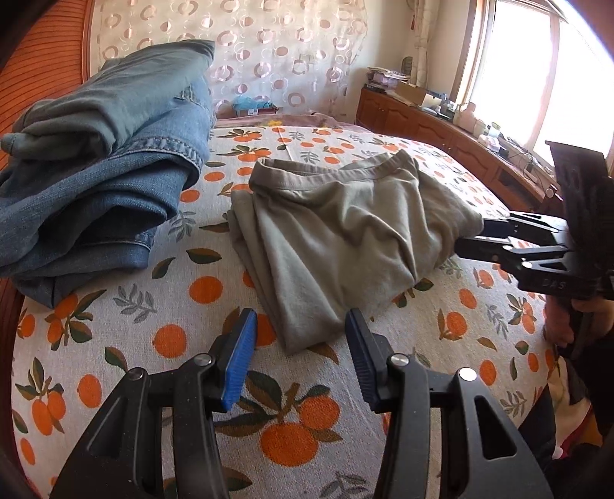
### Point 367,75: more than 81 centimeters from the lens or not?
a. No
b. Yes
b

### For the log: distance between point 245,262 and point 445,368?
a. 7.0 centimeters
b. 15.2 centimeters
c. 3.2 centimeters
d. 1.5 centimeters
b

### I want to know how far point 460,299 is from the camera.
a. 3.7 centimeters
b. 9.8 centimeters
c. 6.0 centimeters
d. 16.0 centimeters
d

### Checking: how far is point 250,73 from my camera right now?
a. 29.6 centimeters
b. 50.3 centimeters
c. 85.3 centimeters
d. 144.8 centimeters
d

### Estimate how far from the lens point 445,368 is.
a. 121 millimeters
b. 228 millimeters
a

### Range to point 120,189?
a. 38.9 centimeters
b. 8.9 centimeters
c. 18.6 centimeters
b

